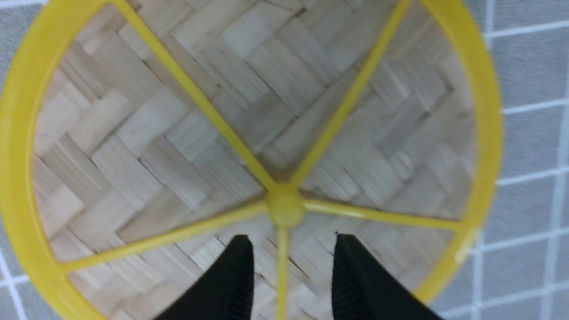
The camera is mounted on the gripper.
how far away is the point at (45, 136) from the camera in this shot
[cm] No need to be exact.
It's about 15cm away.
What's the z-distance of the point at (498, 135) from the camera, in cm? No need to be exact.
Somewhere near 18cm.
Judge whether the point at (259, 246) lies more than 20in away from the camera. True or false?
False.
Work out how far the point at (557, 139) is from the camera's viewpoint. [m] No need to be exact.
It's 0.21m away.
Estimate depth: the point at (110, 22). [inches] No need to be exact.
Looks like 6in.
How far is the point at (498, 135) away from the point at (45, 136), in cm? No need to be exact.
Around 19cm, point to point.
